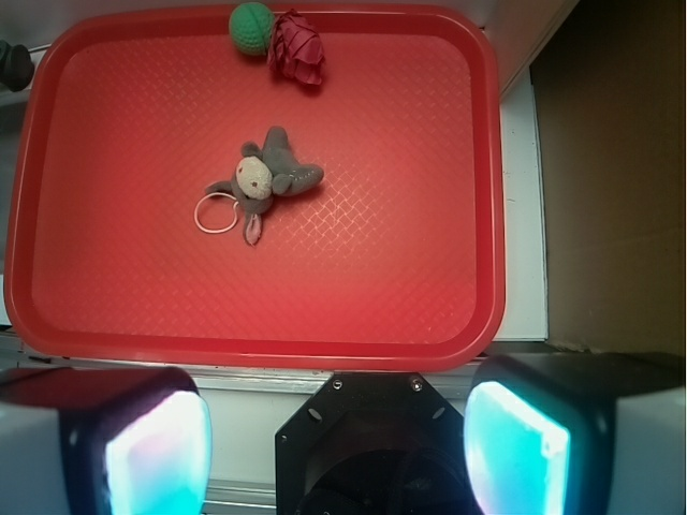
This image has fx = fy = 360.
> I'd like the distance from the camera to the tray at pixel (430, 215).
28.9 cm.
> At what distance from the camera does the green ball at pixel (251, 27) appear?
28.2 cm.
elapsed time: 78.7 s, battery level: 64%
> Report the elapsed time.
The elapsed time is 78.7 s.
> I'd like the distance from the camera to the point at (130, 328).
28.5 cm.
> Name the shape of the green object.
Round, like a ball
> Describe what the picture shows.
A red tray holds a grey plush animal with a ring attached, a green textured ball and a crumpled dark red item, with gripper fingers at the bottom of the view.
